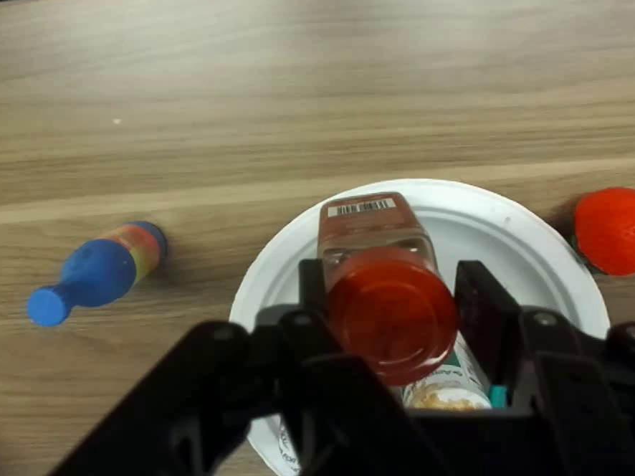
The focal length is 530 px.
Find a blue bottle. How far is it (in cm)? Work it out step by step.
Location: (114, 259)
Endpoints: (81, 246), (109, 302)
Apparent span = √((109 − 81)² + (302 − 246)²) = 63 px
Real span ≈ 3.1 cm
Distance = focal length × real span ÷ apparent span = 530 × 3.1 ÷ 63 = 26.1 cm
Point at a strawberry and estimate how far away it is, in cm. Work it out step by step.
Location: (627, 220)
Endpoints: (621, 275), (629, 189)
Apparent span = √((629 − 621)² + (275 − 189)²) = 86 px
Real span ≈ 4.4 cm
Distance = focal length × real span ÷ apparent span = 530 × 4.4 ÷ 86 = 27.1 cm
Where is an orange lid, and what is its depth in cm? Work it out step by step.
Location: (391, 301)
Endpoints: (348, 259), (436, 367)
Apparent span = √((436 − 348)² + (367 − 259)²) = 139 px
Real span ≈ 4.4 cm
Distance = focal length × real span ÷ apparent span = 530 × 4.4 ÷ 139 = 16.8 cm
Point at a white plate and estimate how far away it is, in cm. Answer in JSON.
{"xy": [481, 226], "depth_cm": 28.9}
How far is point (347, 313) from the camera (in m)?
0.163
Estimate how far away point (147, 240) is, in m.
0.296
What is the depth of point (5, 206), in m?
0.329
